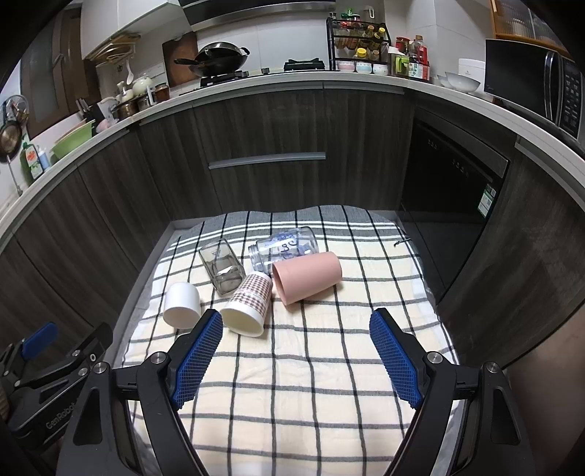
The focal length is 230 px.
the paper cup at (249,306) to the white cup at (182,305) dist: 11 cm
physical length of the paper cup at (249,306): 10 cm
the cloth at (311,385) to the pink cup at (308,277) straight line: 17 cm
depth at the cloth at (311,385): 29 cm
